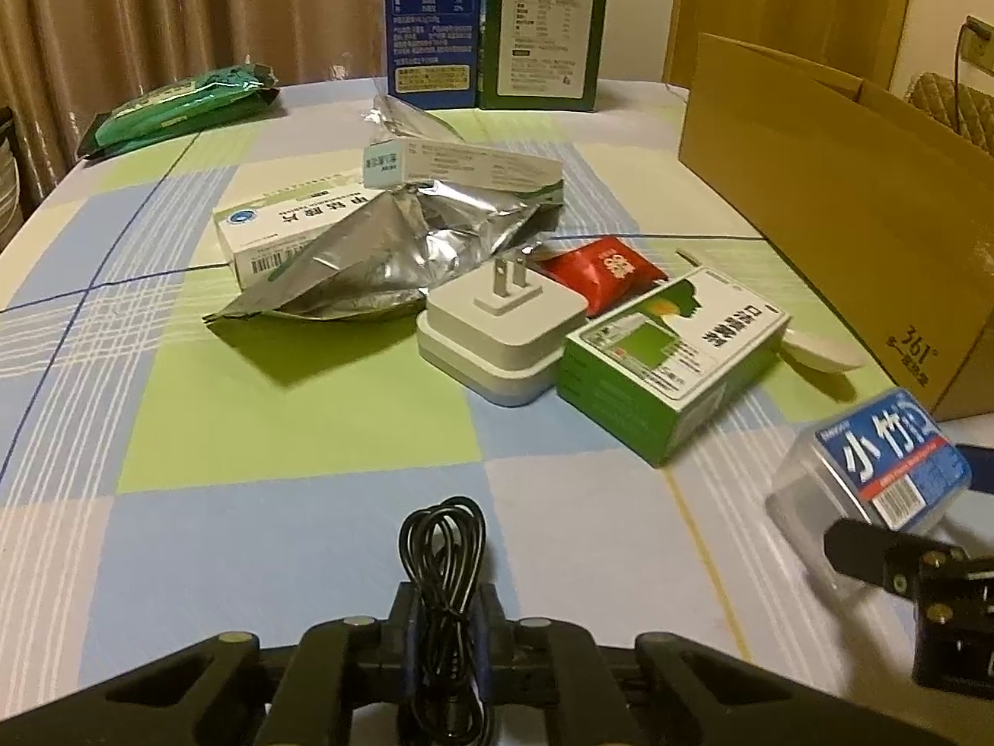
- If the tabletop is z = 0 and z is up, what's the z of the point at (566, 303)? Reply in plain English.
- Relative to the tabletop, the height of the point at (566, 303) is 1.0 inches.
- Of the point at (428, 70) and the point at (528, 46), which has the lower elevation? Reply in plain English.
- The one that's lower is the point at (428, 70).
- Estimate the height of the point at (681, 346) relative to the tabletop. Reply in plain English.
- The point at (681, 346) is 1.2 inches above the tabletop.
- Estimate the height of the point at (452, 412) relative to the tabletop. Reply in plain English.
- Measured up from the tabletop, the point at (452, 412) is at 0.0 inches.
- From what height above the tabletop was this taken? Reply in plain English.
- The lens's height over the tabletop is 6.5 inches.
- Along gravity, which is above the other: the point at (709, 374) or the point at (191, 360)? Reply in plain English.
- The one that's higher is the point at (709, 374).
